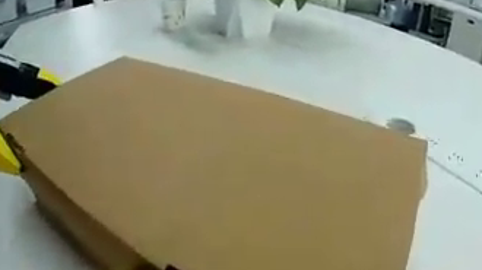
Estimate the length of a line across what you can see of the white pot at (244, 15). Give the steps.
Actual size ≈ 14.4 cm
Edge pixels: (214, 13), (276, 10)
Size in the image = √((276 - 214)² + (13 - 10)²) = 62 px
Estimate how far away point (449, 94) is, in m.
0.496
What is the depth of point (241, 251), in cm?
10.7
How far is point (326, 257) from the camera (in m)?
0.106
